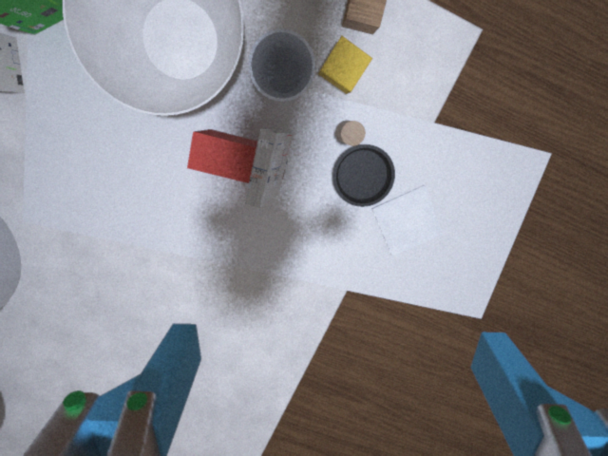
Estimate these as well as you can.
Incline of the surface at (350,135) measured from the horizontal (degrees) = 0
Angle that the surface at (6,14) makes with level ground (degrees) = 90
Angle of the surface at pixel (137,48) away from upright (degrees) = 32
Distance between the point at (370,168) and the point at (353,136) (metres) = 0.08
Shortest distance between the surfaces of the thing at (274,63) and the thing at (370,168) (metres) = 0.09
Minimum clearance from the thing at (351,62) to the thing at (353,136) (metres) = 0.03
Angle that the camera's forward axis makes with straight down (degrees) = 17
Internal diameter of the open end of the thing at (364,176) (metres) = 0.07
